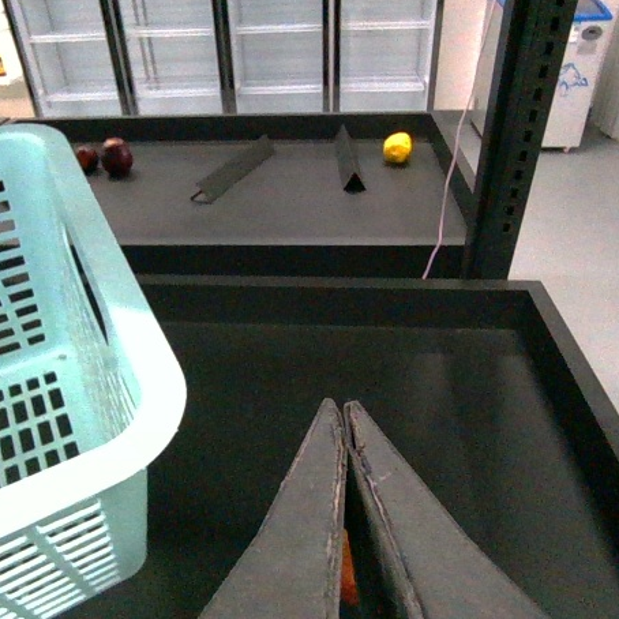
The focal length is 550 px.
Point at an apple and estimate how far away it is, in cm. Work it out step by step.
Pixel: (115, 149)
Edge pixels: (117, 138), (117, 177)
Span in the image = 177 − 138 = 39 px
Physical span ≈ 9.2 cm
Depth = focal length × physical span / span in the image = 550 × 9.2 / 39 = 129.7 cm
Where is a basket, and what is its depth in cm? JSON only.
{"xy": [21, 381], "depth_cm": 42.8}
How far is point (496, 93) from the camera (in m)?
0.68
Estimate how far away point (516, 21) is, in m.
0.63
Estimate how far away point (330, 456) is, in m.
0.08
